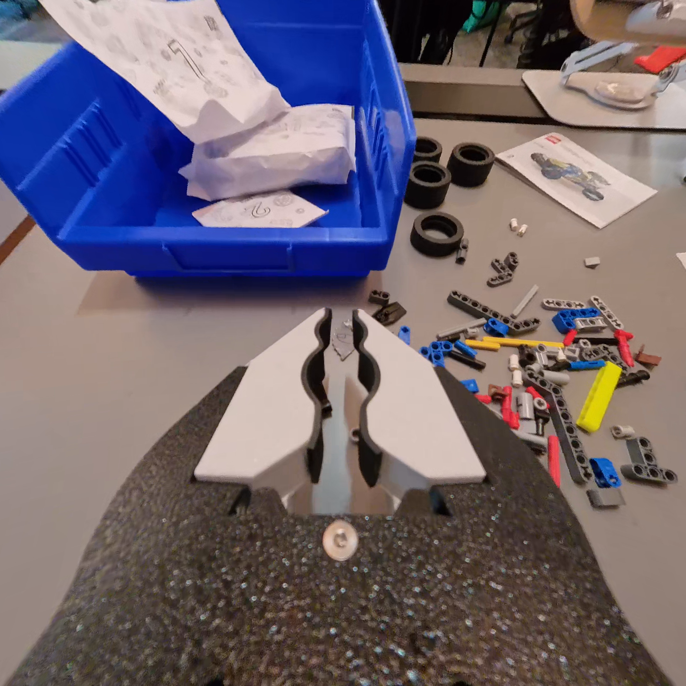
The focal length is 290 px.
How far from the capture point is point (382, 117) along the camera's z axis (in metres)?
0.199

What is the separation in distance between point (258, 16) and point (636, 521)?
1.659 ft

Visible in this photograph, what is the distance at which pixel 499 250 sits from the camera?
0.826 feet

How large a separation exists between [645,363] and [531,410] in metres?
0.103

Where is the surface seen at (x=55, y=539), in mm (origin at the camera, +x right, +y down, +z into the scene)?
(-142, 97, 142)

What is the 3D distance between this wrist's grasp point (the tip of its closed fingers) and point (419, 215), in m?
0.177

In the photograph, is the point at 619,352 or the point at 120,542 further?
the point at 619,352

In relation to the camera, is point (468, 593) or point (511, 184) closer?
point (468, 593)

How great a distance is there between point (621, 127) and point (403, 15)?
0.483 m

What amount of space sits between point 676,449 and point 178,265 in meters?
0.327

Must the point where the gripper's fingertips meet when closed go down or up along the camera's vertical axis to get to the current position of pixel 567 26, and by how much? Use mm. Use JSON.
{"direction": "up", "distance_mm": 1481}

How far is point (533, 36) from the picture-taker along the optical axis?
4.414 ft

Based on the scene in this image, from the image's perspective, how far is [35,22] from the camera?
97.19 inches

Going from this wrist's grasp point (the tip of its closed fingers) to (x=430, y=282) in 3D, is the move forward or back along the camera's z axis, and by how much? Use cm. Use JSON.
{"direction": "forward", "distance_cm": 7.9}

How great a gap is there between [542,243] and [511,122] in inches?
9.57

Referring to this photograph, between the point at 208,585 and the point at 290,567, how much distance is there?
0.041ft

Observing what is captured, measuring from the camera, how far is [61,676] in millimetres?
38

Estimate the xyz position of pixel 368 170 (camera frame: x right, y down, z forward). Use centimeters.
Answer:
(2.1, -14.0, 23.4)

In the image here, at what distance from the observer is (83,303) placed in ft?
0.699

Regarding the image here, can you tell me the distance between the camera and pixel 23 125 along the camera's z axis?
0.155m

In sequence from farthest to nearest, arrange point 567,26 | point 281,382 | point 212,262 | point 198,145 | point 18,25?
point 18,25 → point 567,26 → point 198,145 → point 212,262 → point 281,382

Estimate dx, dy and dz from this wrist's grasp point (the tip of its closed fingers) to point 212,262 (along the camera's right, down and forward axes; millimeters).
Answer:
(-86, -38, 37)

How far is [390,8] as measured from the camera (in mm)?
723

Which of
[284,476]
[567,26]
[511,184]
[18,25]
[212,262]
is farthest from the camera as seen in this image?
[18,25]

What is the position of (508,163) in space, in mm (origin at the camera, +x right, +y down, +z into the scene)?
(178, -193, 309)

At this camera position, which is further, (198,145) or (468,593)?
(198,145)

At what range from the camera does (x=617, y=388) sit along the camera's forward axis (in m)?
0.190
